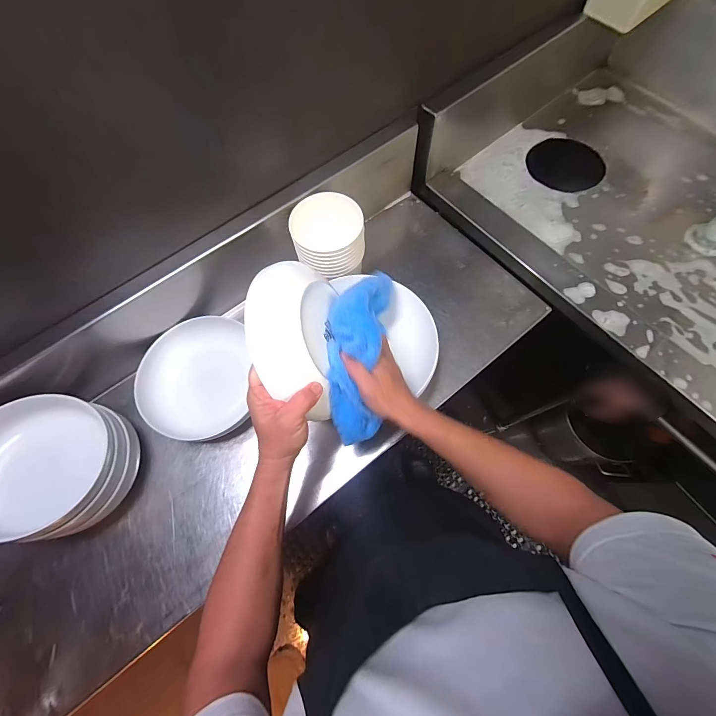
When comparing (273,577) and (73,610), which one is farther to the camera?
(73,610)

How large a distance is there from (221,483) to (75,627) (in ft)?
0.873

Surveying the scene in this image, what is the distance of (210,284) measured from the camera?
2.133 ft

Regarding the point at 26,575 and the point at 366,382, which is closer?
the point at 366,382

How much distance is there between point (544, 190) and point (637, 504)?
1.036m

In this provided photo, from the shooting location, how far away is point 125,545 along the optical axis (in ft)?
1.701

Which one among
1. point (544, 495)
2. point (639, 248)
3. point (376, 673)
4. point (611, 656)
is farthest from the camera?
point (639, 248)

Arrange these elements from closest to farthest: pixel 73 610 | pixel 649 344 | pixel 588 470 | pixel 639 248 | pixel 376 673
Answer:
pixel 376 673 → pixel 73 610 → pixel 649 344 → pixel 639 248 → pixel 588 470

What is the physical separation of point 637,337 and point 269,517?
0.684 meters

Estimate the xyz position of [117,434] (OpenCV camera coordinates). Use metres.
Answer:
(-0.365, 0.116, 0.508)

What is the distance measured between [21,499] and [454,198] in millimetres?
951

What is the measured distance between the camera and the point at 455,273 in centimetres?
66.8

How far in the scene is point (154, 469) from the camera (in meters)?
0.560

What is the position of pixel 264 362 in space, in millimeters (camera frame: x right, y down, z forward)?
(-108, 5, 385)

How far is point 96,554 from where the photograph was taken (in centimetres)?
51.5

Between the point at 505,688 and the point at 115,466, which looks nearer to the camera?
the point at 505,688

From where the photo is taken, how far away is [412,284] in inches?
26.25

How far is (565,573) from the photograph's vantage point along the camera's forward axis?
27.4 cm

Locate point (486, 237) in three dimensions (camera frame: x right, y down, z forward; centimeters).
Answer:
(26.9, -25.2, 70.2)

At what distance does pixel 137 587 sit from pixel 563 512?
593 mm

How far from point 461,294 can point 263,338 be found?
0.423m

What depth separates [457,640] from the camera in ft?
0.835

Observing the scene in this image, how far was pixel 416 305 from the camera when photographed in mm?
559
